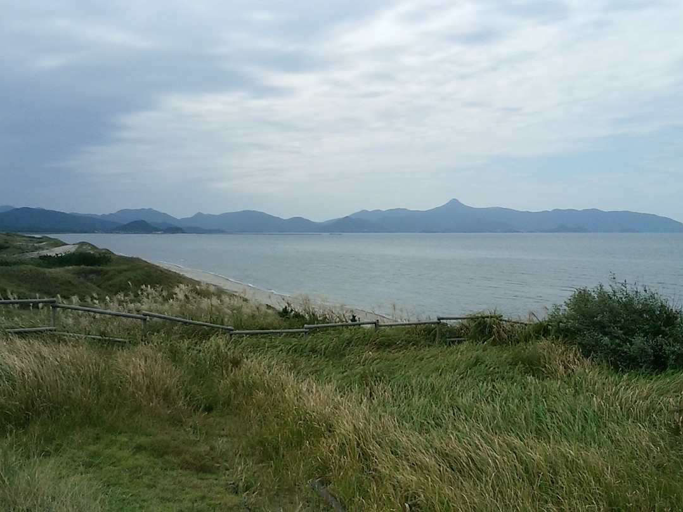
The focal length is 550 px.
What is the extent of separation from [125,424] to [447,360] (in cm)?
475

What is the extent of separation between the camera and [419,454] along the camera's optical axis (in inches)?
177

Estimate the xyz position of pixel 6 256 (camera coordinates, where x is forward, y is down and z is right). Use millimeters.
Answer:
(32074, 26, -19385)

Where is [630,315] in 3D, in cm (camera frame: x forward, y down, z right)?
(882, 96, 460)

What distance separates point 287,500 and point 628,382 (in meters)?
4.79

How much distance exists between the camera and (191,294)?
48.3ft

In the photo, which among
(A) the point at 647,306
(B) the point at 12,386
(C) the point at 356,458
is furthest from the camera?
(A) the point at 647,306

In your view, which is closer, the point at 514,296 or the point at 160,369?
the point at 160,369

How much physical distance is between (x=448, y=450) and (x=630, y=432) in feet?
5.68

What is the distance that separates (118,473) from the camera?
455cm

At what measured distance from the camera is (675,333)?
8.40 m

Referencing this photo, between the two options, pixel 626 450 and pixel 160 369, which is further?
pixel 160 369

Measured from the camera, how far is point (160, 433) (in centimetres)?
538

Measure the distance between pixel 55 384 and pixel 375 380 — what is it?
3.74 meters

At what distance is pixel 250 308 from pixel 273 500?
8.31 metres

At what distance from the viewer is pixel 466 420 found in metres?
5.49

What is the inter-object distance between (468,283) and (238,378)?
38.9 m

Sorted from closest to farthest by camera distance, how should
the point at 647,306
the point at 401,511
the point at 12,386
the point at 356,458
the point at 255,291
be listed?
1. the point at 401,511
2. the point at 356,458
3. the point at 12,386
4. the point at 647,306
5. the point at 255,291

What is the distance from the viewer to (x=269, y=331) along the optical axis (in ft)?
30.0

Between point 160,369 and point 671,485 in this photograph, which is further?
point 160,369

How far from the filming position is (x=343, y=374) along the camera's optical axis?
764 cm

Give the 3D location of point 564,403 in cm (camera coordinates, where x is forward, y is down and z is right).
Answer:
(572, 153, 230)

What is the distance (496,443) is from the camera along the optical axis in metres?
4.57
